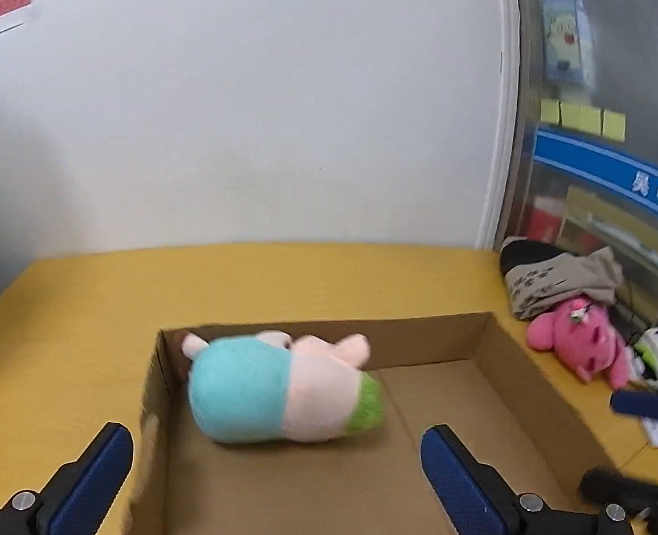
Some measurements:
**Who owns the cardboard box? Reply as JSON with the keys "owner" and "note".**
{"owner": null, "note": "The photo can't show who owns it."}

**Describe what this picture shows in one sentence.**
A robot's gripper fingers frame an open cardboard box on a yellow table, with a soft blue, pale pink and green plush inside it and more soft items off to the right.

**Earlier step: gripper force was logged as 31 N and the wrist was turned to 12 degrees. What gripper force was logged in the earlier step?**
31 N

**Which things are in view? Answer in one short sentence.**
In view are a cardboard box, plush toys, a yellow table, some folded fabric, a white wall, yellow sticky notes and gripper fingers.

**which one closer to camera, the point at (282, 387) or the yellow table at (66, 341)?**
the point at (282, 387)

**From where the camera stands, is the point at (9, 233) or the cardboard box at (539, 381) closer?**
the cardboard box at (539, 381)

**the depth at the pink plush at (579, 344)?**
482 mm

